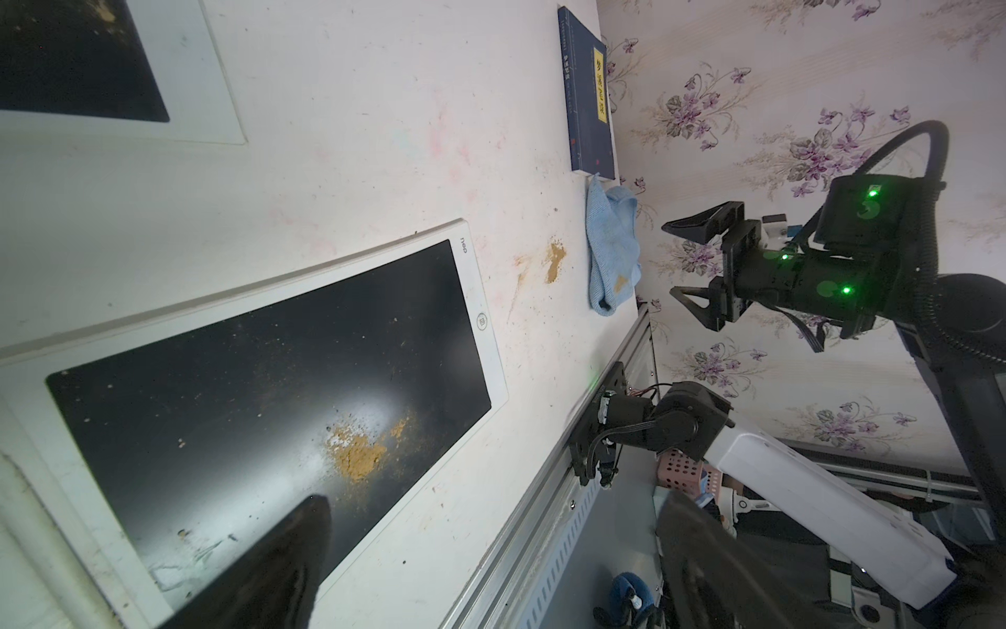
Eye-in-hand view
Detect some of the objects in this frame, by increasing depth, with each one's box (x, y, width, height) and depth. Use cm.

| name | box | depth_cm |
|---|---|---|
| brown powder pile | [326, 427, 61, 55] | 20.7 |
| brown powder pile | [545, 240, 22, 44] | 42.0 |
| dark blue book | [558, 7, 57, 173] | 48.5 |
| blue cloth | [585, 176, 56, 140] | 50.3 |

